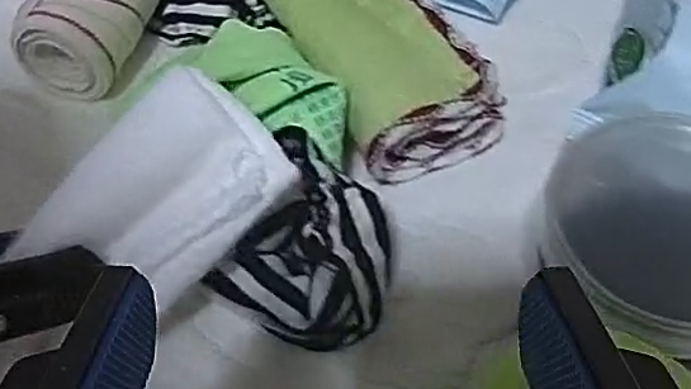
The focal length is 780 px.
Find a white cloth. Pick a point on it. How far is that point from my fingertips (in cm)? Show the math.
Where the fingertips would meet: pixel (335, 300), depth: about 12.9 cm
White cloth: pixel (190, 172), depth: about 19.3 cm
Forward = object depth - fingertip depth = 19.3 - 12.9 = 6.4 cm
Right of the fingertips: about -3.6 cm
Down from the fingertips: about -1.5 cm
Distance = sqrt(forward^2 + right^2 + down^2) = sqrt(6.4^2 + (-3.6)^2 + (-1.5)^2) = 7.5 cm
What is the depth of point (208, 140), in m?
0.195
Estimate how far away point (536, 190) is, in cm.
25.2
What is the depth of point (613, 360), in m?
0.090
